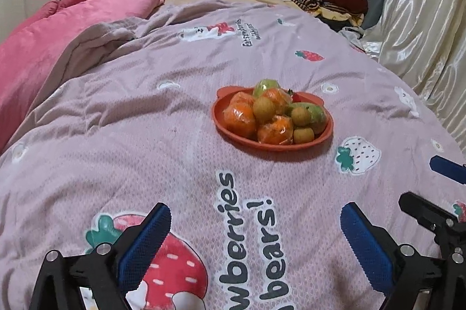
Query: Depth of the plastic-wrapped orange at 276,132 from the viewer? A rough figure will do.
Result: about 23 centimeters
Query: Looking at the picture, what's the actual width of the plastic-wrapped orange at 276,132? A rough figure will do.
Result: about 4 centimeters
